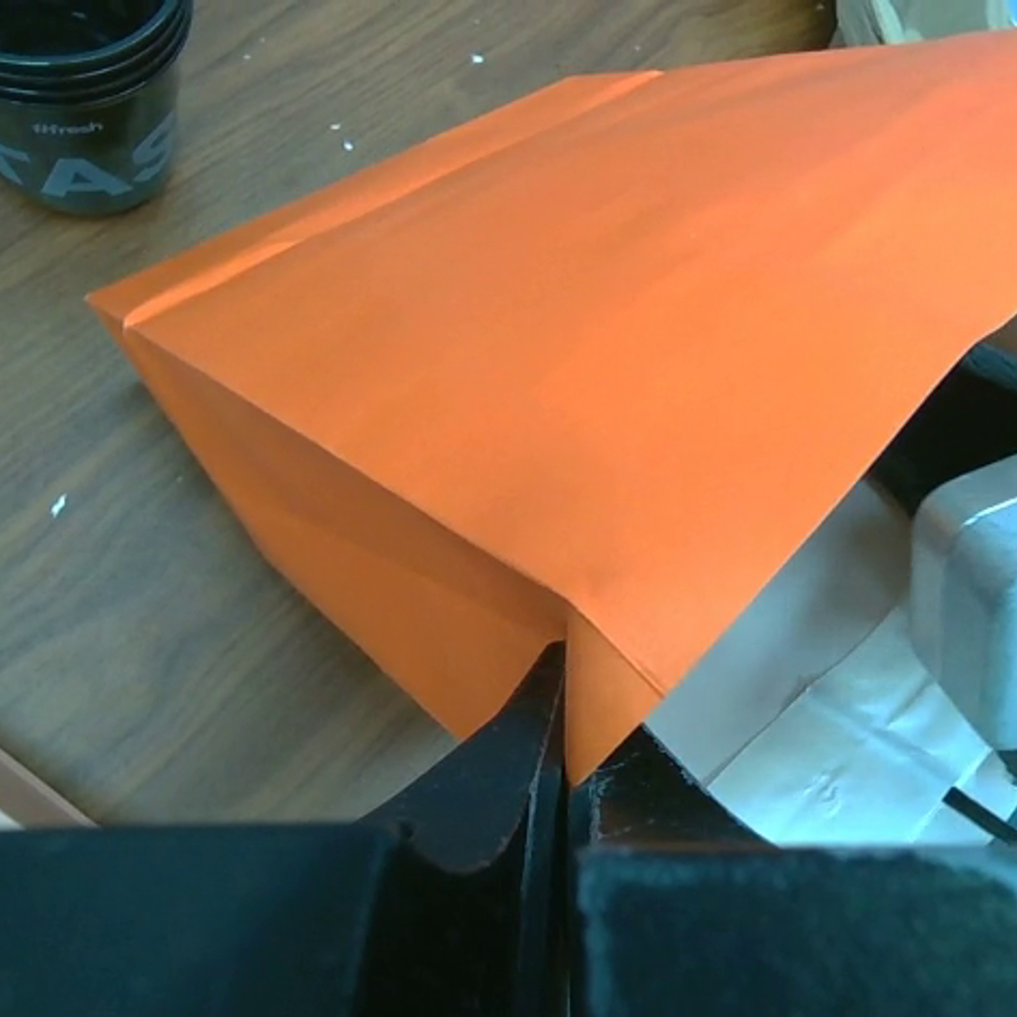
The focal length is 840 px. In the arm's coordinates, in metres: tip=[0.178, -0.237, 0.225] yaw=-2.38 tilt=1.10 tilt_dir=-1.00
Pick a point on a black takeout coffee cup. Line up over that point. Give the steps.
Black takeout coffee cup: at (59, 87)
Going straight down, the gripper lands at: (582, 661)
Error right in the image ≈ -0.123 m
Error up in the image ≈ 0.163 m
Image right, in the arm's axes = (cos(yaw), sin(yaw)) = (cos(-2.38), sin(-2.38)) = (-0.724, -0.690)
Image up, in the arm's axes = (-sin(yaw), cos(yaw)) = (0.690, -0.724)
Move = error right · image right + error up · image up = -0.123 · (-0.724, -0.690) + 0.163 · (0.690, -0.724) = (0.202, -0.033) m
New position = tip + move = (0.178, -0.237) + (0.202, -0.033) = (0.380, -0.270) m
Length of the move = √(0.202² + (-0.033)²) = 0.205 m
Lined up to begin with (within 0.02 m)? 0.205 ≥ 0.02, so no
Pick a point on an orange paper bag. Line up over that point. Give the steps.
Orange paper bag: at (536, 385)
Going straight down, the gripper lands at: (582, 661)
Error right in the image ≈ -0.012 m
Error up in the image ≈ 0.049 m
Image right, in the arm's axes = (cos(yaw), sin(yaw)) = (cos(-2.38), sin(-2.38)) = (-0.724, -0.690)
Image up, in the arm's axes = (-sin(yaw), cos(yaw)) = (0.690, -0.724)
Move = error right · image right + error up · image up = -0.012 · (-0.724, -0.690) + 0.049 · (0.690, -0.724) = (0.042, -0.027) m
New position = tip + move = (0.178, -0.237) + (0.042, -0.027) = (0.220, -0.264) m
Length of the move = √(0.042² + (-0.027)²) = 0.050 m
Lined up to begin with (within 0.02 m)? 0.050 ≥ 0.02, so no
